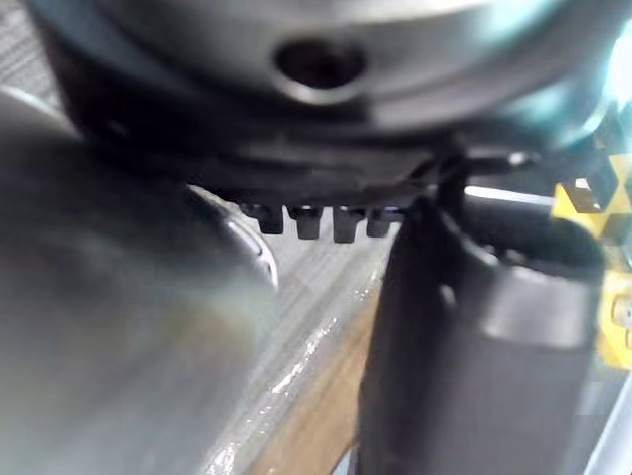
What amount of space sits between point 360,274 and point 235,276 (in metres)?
0.693

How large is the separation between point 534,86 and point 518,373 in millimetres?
41

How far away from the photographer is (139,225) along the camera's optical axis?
2.87 inches

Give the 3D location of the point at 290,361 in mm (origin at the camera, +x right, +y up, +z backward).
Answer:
(-61, -302, -718)

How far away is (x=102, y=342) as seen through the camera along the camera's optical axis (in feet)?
0.209

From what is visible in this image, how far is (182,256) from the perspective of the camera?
7.8 cm

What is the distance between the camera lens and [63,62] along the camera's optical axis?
0.160ft

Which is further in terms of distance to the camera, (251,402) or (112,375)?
(251,402)

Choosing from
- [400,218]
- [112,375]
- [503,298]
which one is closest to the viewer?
[503,298]

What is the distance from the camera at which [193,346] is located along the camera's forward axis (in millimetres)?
76

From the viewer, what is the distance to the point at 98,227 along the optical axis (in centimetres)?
7.0

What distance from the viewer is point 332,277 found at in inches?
29.01

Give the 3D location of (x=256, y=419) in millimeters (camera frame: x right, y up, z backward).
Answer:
(-141, -432, -701)

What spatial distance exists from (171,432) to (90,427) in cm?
2.3

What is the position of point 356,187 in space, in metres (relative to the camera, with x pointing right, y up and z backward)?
(0.008, 0.010, -0.060)

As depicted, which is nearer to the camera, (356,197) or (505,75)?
(505,75)

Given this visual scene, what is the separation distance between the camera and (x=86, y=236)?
68 millimetres

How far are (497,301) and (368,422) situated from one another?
0.124 feet

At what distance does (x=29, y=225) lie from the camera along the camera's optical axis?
0.206ft

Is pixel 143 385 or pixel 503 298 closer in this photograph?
pixel 503 298

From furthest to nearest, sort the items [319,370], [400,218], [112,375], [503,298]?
[319,370]
[400,218]
[112,375]
[503,298]

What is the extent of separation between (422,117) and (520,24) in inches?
0.60
